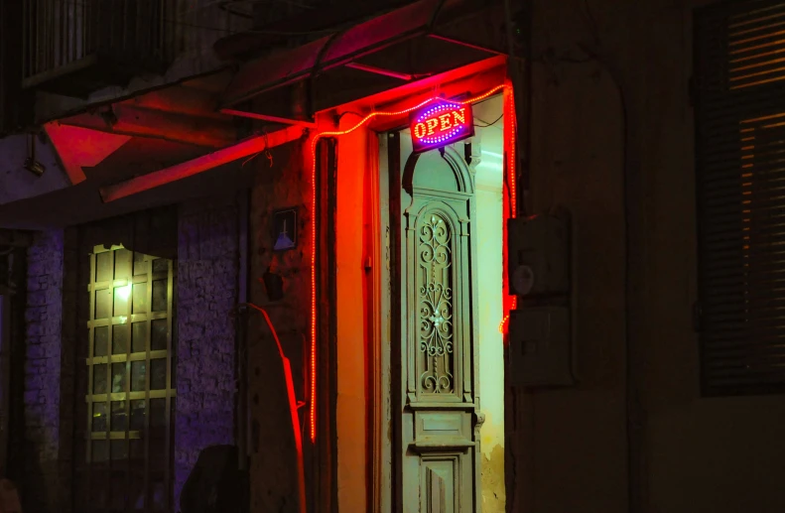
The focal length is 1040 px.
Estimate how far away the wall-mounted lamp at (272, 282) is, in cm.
878.9
